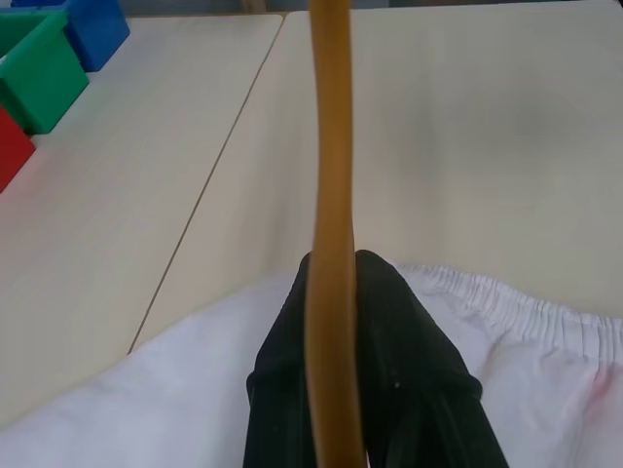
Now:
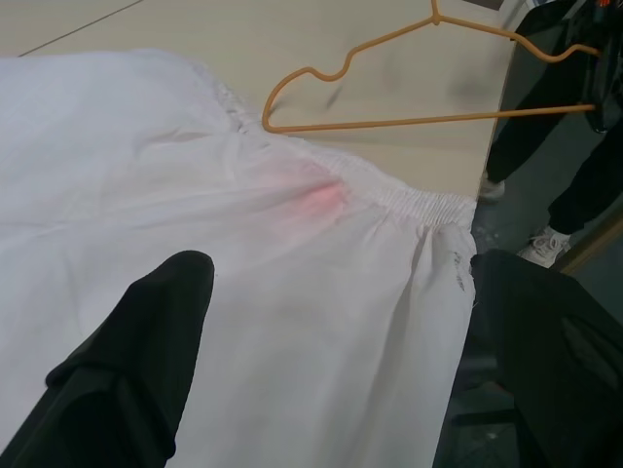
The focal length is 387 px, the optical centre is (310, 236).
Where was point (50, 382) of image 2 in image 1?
on the gripper
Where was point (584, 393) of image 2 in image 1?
on the gripper
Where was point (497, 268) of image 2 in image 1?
on the gripper
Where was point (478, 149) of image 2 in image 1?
out of view
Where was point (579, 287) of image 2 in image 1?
on the gripper
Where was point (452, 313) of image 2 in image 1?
out of view
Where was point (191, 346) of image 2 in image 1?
on the gripper
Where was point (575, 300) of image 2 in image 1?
on the gripper
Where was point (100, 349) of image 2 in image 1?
on the gripper
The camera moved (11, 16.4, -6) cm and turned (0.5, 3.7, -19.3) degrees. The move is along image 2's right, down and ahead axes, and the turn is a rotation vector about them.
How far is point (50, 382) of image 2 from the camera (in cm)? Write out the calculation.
Match in image 1: it moves with the camera, so can't triangulate
Depth ~ 5.9 cm
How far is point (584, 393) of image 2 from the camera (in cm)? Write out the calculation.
Match in image 1: it moves with the camera, so can't triangulate
Depth ~ 6.1 cm
